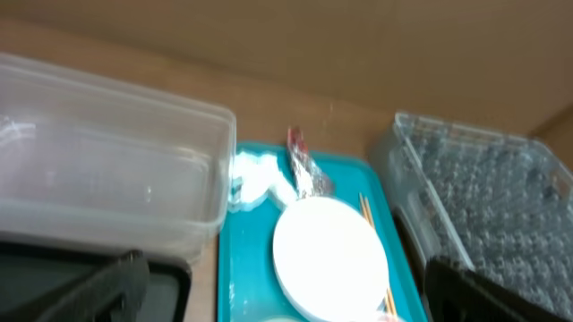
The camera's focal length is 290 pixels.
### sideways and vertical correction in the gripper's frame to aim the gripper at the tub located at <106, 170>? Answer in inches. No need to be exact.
10 in left and 5 in down

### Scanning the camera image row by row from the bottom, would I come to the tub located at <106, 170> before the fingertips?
no

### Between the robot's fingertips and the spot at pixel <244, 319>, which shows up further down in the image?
the spot at pixel <244, 319>

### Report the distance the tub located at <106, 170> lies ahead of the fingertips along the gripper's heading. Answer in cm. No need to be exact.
28 cm

